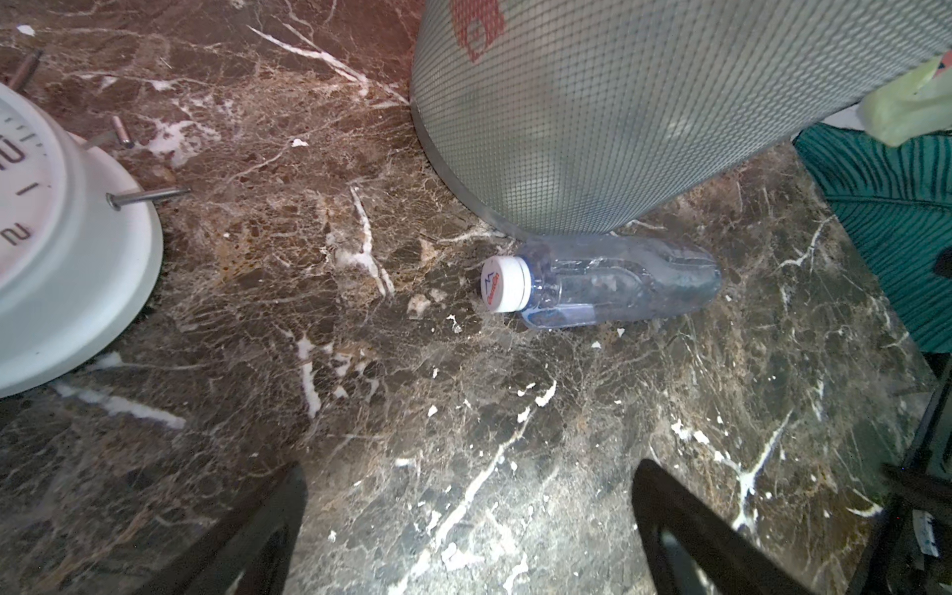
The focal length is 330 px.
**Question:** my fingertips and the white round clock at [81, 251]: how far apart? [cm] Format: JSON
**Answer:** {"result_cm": 16}

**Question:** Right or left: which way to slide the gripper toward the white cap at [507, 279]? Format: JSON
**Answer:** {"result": "right"}

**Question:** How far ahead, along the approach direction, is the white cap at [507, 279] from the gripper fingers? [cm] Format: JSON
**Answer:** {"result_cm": 11}

